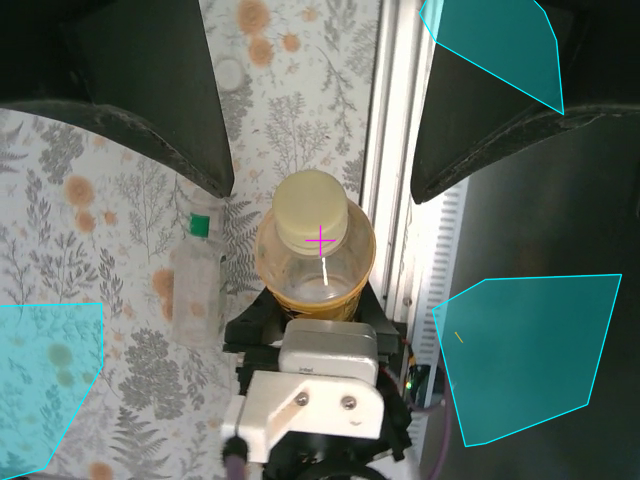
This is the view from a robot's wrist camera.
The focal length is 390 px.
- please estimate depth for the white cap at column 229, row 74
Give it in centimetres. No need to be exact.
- 48 cm
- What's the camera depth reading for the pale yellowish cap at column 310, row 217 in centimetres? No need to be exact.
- 16 cm
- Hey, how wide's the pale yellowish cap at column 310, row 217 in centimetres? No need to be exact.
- 3 cm
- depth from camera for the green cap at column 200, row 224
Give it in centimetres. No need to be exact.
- 48 cm
